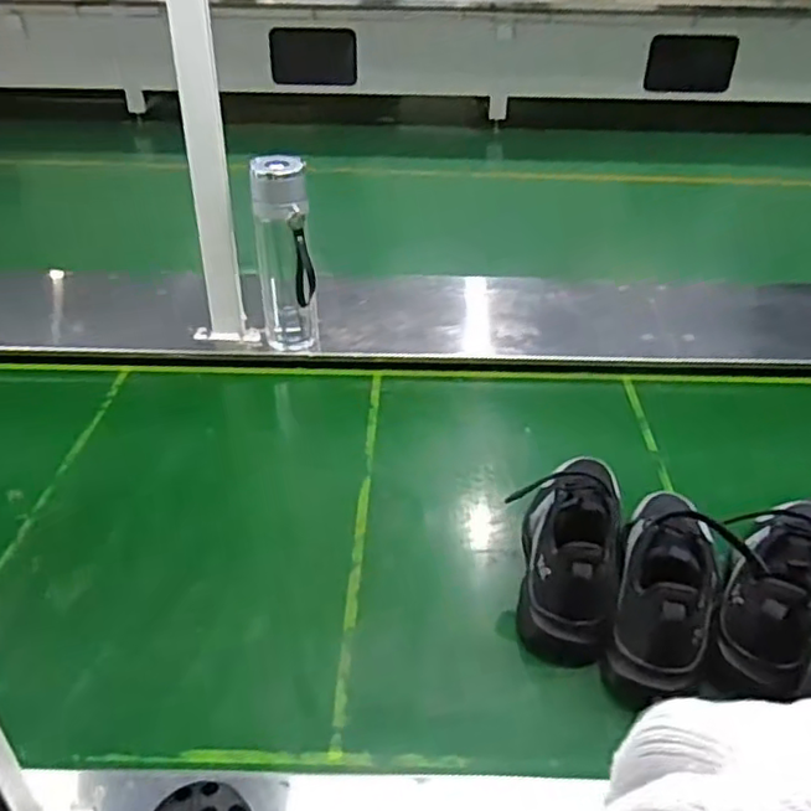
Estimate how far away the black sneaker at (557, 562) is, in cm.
67.9
